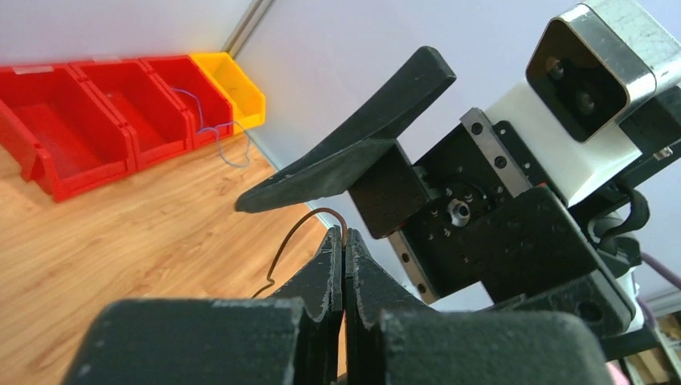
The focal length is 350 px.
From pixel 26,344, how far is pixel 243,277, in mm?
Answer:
Around 293mm
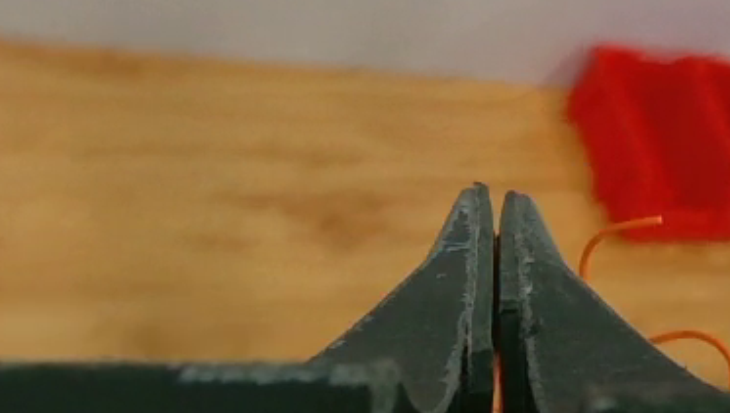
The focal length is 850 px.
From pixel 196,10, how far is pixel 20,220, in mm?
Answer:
Around 194mm
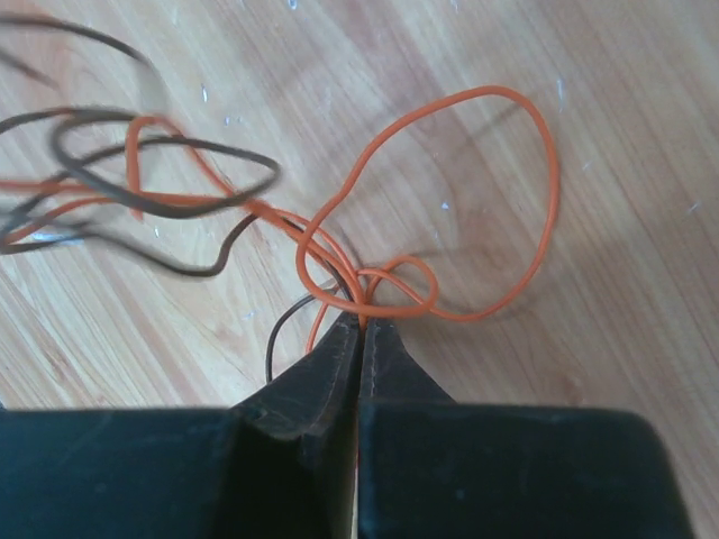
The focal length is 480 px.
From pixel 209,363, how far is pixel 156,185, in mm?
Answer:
Around 69mm
